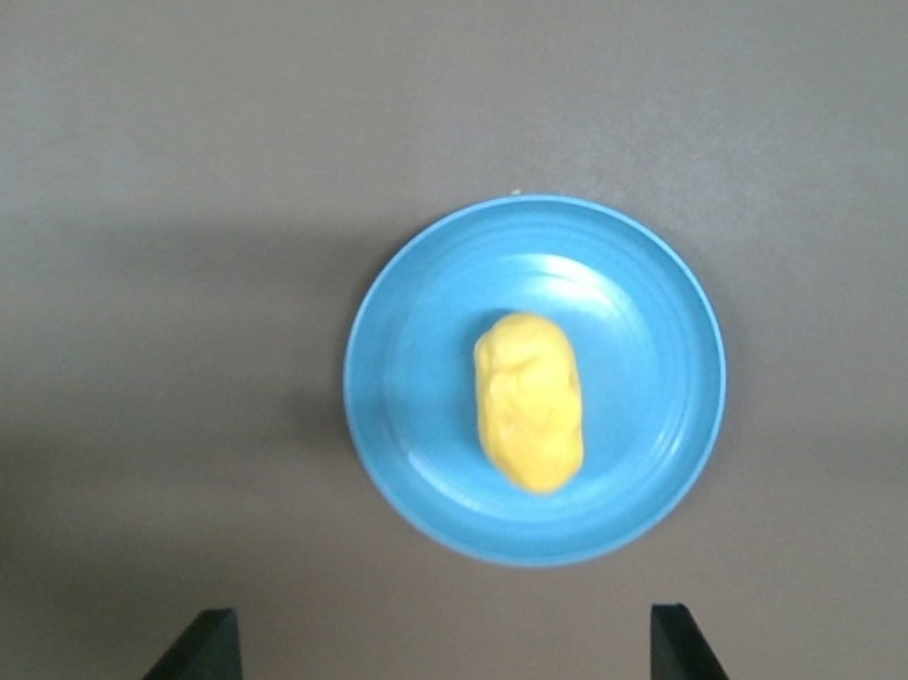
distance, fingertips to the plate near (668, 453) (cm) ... 23.6
